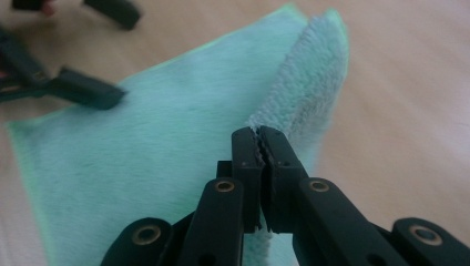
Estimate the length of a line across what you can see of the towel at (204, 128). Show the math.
Real size: about 22.8 cm
Opposite edges: (31, 202), (346, 69)
Size in pixels = sqrt((346 - 31)^2 + (202 - 69)^2) = 342 px
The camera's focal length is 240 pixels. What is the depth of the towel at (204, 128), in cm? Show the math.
Distance = focal length * real size / size in pixels = 240 * 22.8 / 342 = 16.0 cm
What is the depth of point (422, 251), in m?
0.05
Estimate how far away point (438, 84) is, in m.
0.20
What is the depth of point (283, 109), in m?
0.15
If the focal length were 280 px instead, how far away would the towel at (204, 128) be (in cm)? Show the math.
Distance = focal length * real size / size in pixels = 280 * 22.8 / 342 = 18.7 cm
